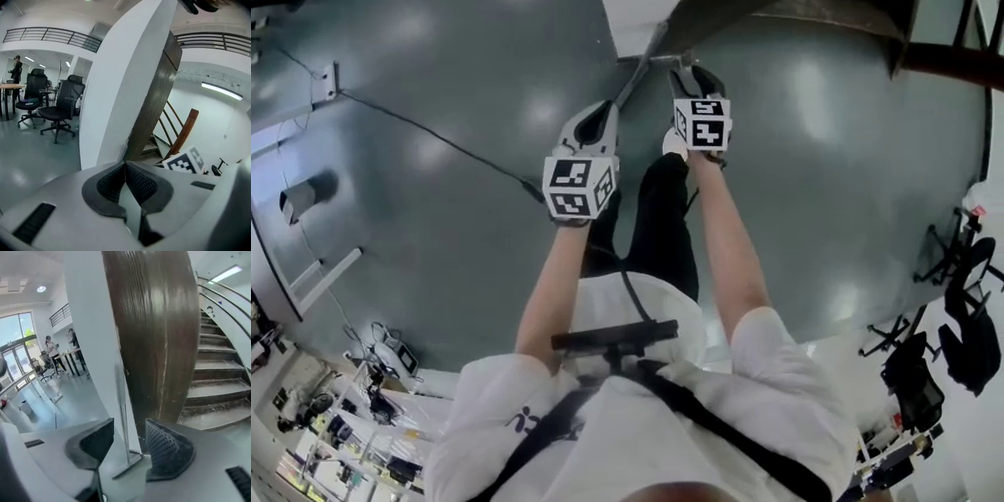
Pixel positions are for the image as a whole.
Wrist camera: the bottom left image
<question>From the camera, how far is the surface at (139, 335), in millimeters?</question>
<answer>125mm.</answer>
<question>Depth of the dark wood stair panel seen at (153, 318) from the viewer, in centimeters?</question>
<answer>10.6cm.</answer>
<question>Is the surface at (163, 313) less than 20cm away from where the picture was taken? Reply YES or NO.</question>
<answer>YES.</answer>
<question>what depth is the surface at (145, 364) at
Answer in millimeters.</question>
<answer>148mm.</answer>
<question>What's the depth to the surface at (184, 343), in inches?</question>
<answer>4.4in.</answer>
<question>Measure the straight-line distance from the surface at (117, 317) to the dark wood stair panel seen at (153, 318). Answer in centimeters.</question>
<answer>5.7cm.</answer>
